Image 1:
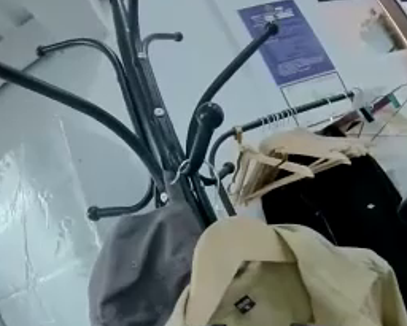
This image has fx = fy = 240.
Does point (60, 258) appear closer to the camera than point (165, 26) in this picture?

Yes

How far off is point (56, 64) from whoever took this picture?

117.8 cm

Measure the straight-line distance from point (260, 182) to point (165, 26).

88.5 cm

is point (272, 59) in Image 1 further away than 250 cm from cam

No

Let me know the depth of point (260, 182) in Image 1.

77.7 cm

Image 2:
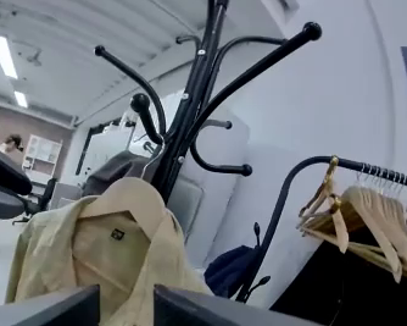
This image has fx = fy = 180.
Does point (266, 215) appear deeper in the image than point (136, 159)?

Yes

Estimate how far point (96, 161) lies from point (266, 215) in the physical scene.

115.5 cm

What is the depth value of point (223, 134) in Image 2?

78.4 cm

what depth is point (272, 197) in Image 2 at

80.9 cm

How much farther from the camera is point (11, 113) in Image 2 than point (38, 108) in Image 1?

141.7 cm

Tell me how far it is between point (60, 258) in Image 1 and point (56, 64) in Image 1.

106.8 cm

